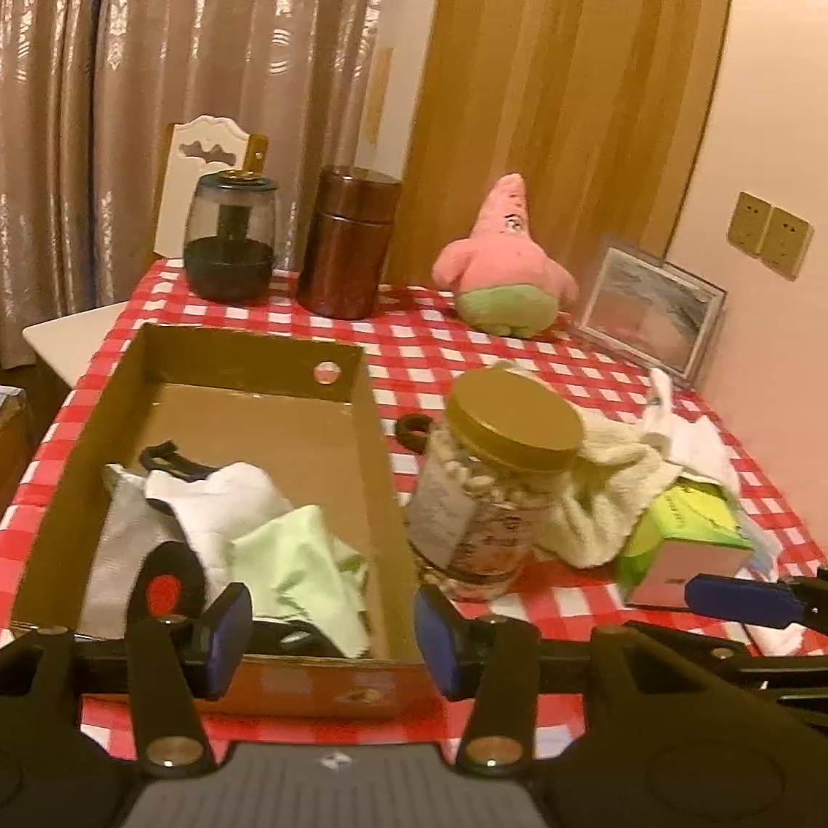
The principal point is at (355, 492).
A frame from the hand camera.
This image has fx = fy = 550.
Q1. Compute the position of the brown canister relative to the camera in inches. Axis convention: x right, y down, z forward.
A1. (0.7, -11.0, 25.5)

